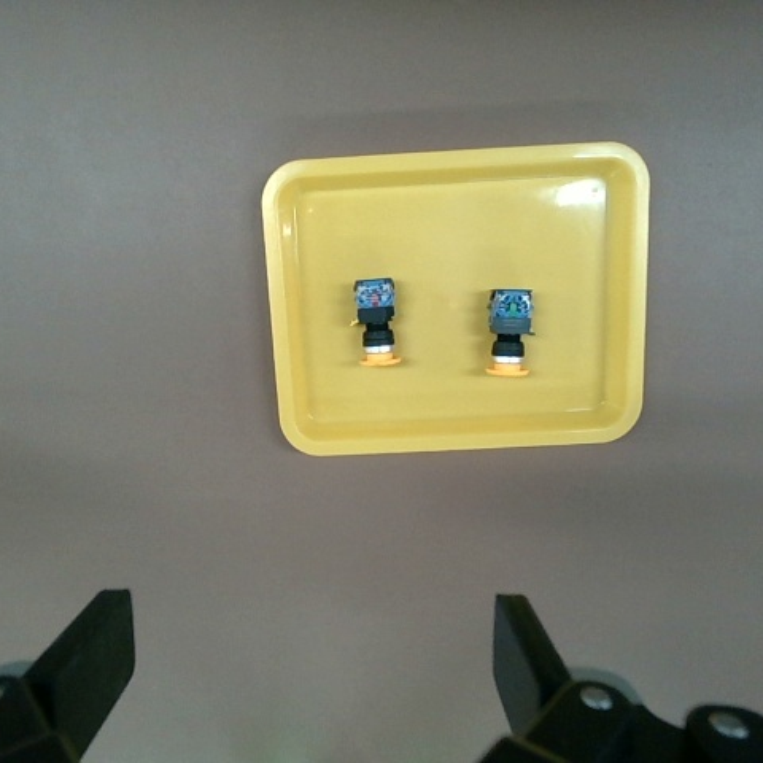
The span of the yellow tray at column 549, row 221 from edge to edge is 34 centimetres.
